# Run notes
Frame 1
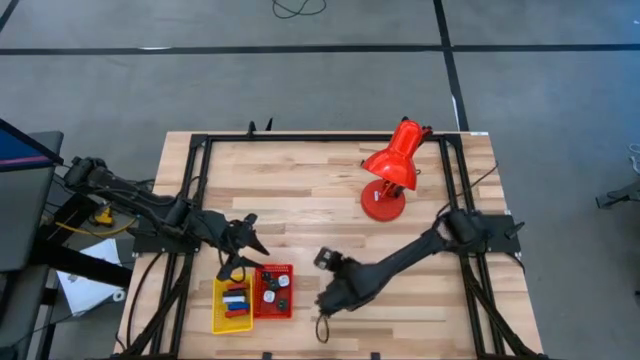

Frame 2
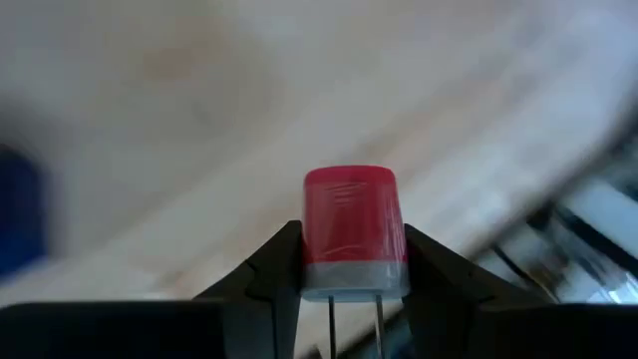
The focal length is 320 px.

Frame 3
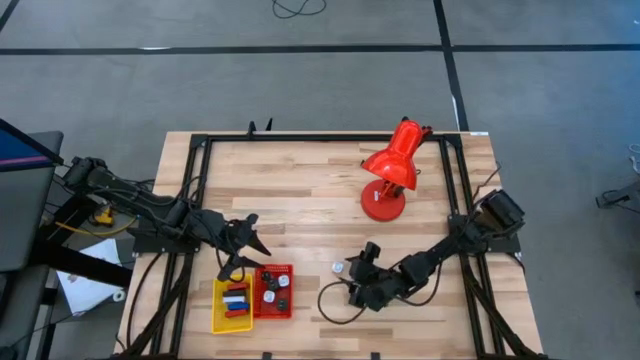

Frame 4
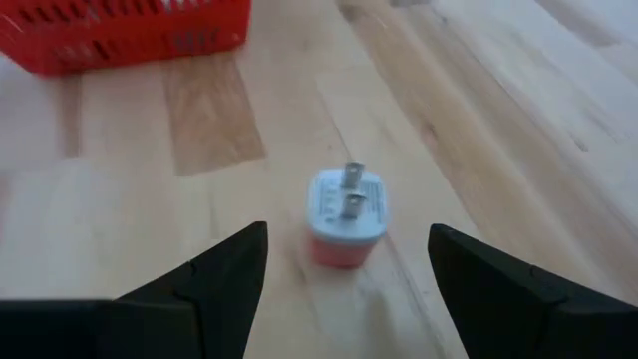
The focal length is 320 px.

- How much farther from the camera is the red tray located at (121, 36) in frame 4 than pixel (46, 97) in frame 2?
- 8.6 centimeters
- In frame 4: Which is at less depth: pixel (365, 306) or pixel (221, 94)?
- pixel (365, 306)
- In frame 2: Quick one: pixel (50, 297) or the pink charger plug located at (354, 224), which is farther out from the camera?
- pixel (50, 297)
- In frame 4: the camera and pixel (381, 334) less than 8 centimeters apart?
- nope
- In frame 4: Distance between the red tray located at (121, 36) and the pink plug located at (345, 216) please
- ~16.1 centimeters
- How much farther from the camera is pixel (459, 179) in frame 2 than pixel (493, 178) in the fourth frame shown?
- 11.5 centimeters
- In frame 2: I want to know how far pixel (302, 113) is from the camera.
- ~14.2 centimeters
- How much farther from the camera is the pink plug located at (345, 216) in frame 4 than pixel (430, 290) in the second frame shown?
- 4.1 centimeters
